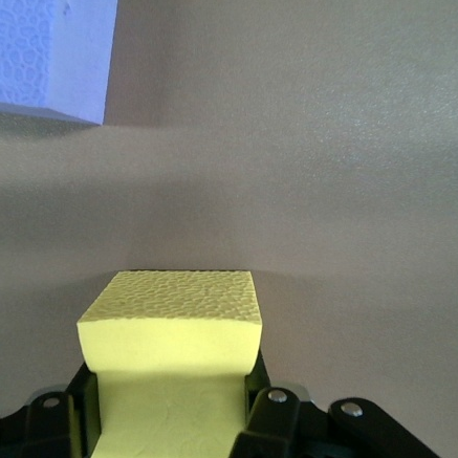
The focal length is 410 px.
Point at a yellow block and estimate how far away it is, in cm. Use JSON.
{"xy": [171, 337], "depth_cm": 12.5}
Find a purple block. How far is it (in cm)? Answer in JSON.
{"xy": [9, 36], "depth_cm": 12.1}
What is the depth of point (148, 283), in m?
0.162
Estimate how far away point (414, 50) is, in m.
0.172
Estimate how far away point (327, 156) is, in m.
0.179
